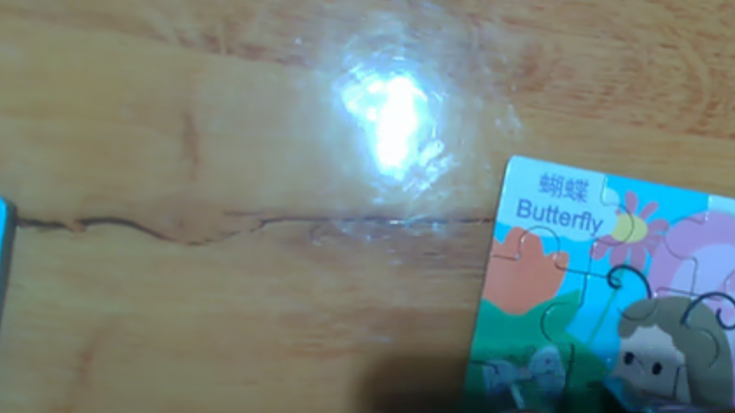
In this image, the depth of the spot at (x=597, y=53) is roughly 23 cm.
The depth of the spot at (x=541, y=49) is 23 cm.
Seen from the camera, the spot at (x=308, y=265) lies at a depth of 23 cm.
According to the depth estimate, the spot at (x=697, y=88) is 23 cm from the camera.
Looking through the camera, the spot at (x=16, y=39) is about 23 cm away.
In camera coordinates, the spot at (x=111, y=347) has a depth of 23 cm.
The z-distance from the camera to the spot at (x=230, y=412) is 22 cm.
